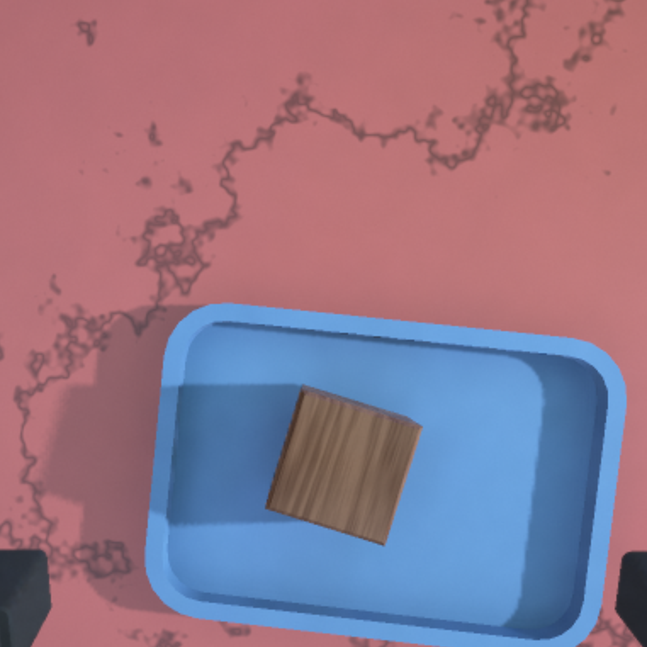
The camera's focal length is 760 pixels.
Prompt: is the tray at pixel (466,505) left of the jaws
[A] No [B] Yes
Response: [A]

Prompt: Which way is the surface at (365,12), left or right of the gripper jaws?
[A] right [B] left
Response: [A]

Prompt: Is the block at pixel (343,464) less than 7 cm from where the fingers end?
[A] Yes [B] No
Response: [B]

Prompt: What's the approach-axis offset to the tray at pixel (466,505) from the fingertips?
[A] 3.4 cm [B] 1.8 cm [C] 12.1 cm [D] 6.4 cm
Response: [C]

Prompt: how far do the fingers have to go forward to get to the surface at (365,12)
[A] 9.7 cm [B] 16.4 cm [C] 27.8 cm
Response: [B]

